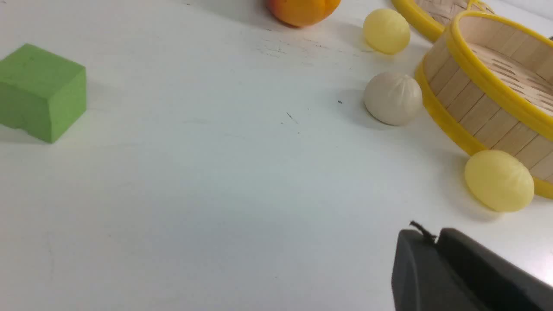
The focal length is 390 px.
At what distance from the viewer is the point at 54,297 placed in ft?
0.56

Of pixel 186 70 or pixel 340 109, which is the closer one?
pixel 186 70

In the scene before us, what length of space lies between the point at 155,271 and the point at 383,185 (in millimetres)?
178

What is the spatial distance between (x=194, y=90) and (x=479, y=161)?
23.5 cm

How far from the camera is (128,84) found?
0.899 feet

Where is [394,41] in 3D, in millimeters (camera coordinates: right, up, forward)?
(126, 130, 427)

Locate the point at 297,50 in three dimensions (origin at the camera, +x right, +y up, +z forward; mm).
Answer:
(19, 108, 385)

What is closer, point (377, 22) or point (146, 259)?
point (146, 259)

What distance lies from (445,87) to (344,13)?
0.558 ft

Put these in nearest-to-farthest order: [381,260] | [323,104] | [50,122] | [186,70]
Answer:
1. [50,122]
2. [381,260]
3. [186,70]
4. [323,104]

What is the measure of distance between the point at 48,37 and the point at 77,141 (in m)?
0.10

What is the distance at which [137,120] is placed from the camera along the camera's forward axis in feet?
0.84

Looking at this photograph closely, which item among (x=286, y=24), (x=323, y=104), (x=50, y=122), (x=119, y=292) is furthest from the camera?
(x=286, y=24)

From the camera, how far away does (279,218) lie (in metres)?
0.24

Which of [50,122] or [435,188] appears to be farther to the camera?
[435,188]

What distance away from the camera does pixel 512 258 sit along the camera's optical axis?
0.29 metres

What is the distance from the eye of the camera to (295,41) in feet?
1.30

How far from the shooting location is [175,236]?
0.21 m

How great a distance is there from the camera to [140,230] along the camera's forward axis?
20.6 cm

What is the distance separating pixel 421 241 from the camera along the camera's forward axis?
10.5 centimetres

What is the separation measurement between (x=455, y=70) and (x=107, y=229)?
0.33 m

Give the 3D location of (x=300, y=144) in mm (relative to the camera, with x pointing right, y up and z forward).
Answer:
(16, 12, 295)

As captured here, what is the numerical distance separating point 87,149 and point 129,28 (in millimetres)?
134
